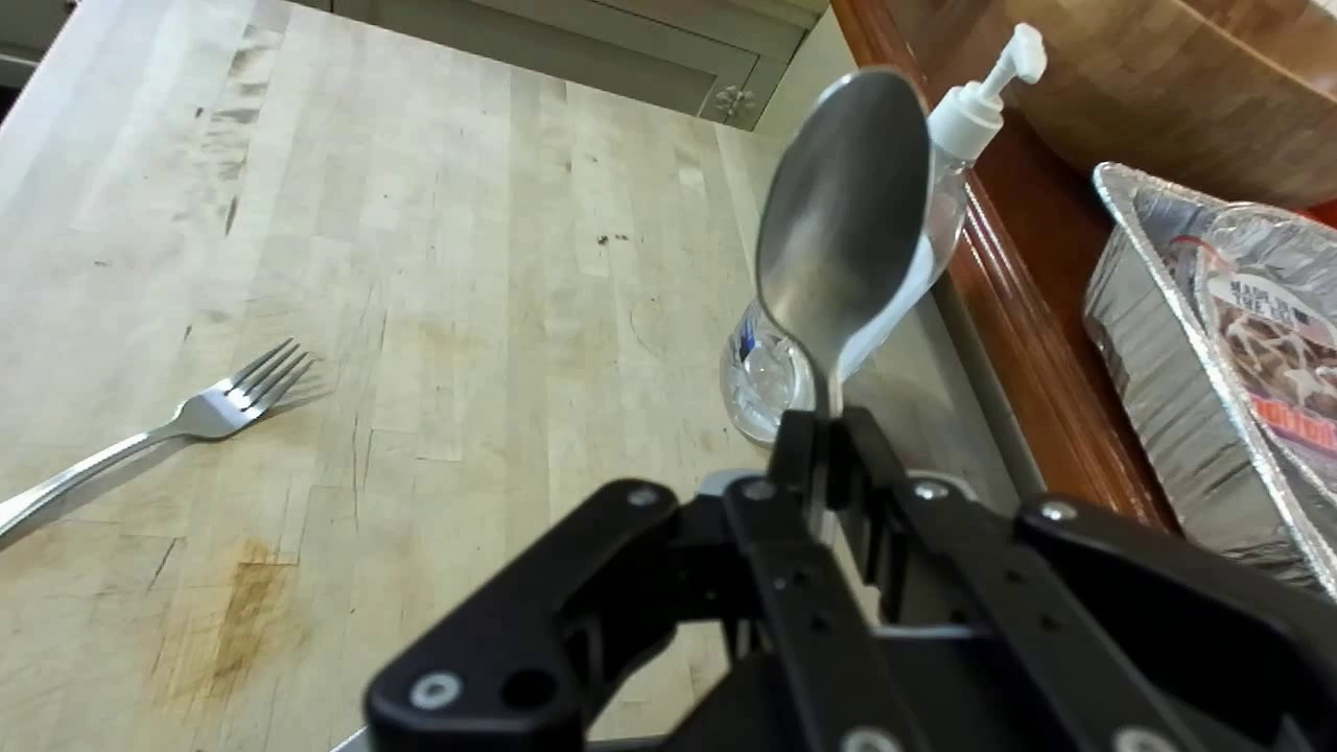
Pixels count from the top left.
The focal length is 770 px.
From this photo, how wide is the spoon, in cm? Return JSON.
=> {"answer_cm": 3.3}
Guess the length of the spoon. Report lengths in cm. Return JSON.
=> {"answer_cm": 5.8}
